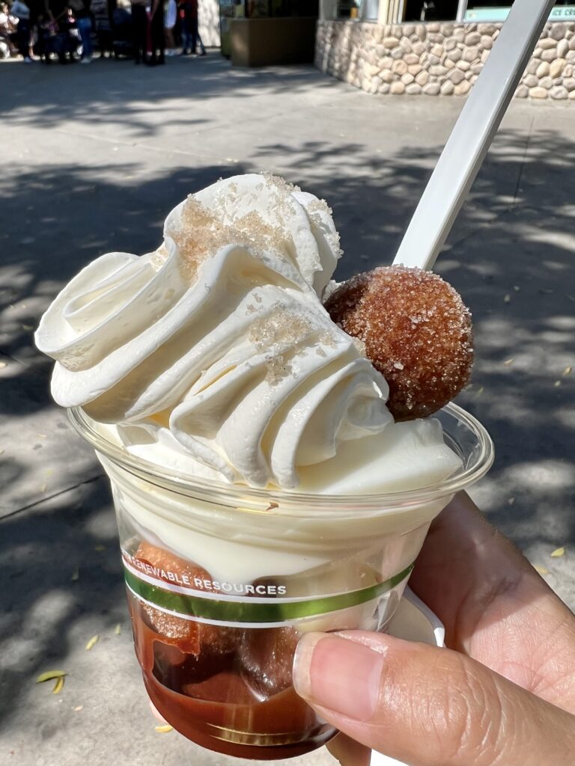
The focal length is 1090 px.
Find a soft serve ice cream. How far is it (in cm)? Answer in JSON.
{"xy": [233, 455], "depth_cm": 23.0}
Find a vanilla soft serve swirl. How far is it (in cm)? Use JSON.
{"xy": [226, 346], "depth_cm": 23.5}
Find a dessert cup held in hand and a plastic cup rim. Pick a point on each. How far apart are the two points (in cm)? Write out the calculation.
Dessert cup held in hand: pixel (260, 585), depth ~ 24.4 cm
Plastic cup rim: pixel (295, 498), depth ~ 23.0 cm
Difference across the image ~ 2.2 cm
Depth difference = 24.4 - 23.0 = 1.4 cm
Straight-line distance = sqrt(difference across the image**2 + depth difference**2) = sqrt(2.2**2 + 1.4**2) = 2.6 cm
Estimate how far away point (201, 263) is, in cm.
24.3
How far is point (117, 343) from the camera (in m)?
0.242
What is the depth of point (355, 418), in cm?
24.0
